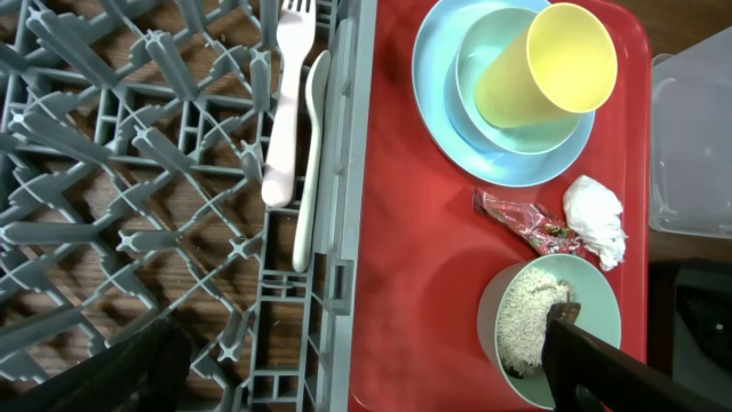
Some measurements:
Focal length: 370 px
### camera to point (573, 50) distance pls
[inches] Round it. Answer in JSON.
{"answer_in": 10}

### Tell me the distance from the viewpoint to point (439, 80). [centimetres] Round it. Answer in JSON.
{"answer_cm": 32}

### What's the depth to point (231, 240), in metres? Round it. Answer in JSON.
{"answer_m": 0.27}

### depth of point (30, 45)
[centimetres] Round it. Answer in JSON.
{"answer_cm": 24}

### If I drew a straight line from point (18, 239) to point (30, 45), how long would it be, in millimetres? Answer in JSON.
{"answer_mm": 142}

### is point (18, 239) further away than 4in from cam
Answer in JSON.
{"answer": true}

